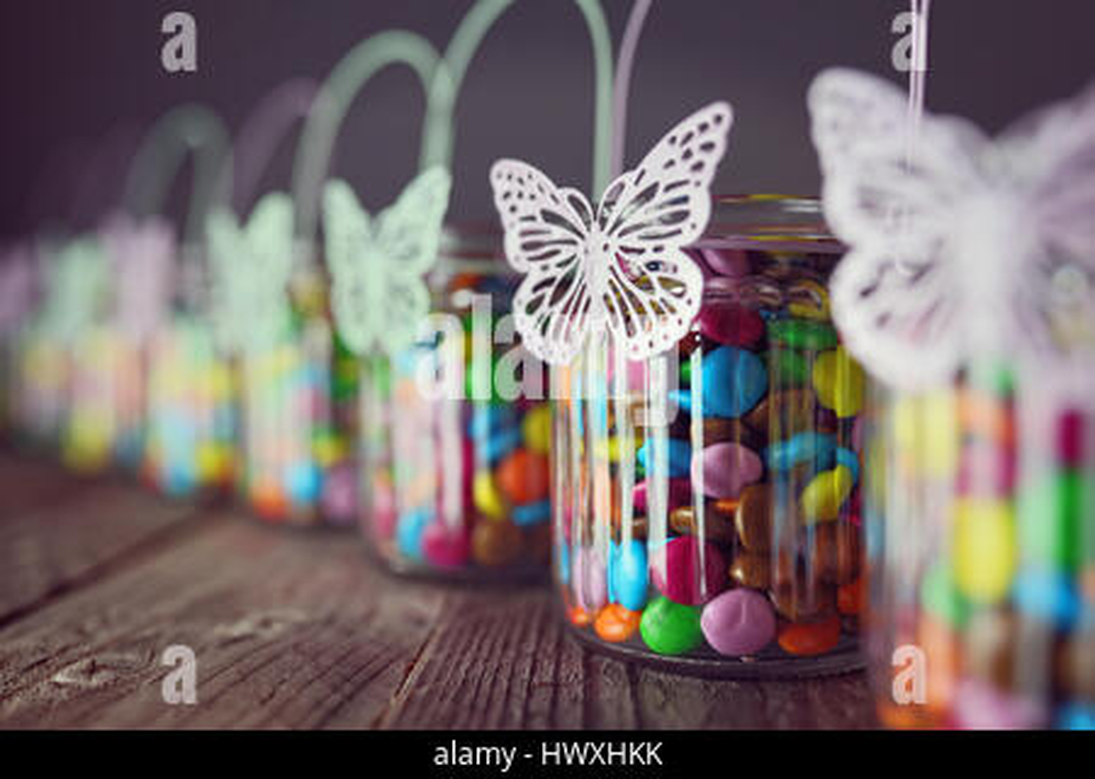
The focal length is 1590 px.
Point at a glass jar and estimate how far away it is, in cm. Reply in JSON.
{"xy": [719, 466], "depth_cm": 30.2}
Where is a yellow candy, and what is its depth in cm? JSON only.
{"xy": [984, 548], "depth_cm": 25.7}
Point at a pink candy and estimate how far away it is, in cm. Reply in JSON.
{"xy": [738, 621], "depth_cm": 30.1}
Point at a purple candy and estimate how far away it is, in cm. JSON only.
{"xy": [994, 709], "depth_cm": 25.7}
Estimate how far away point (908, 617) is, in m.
0.271
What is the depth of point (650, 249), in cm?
30.6
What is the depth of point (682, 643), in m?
0.308
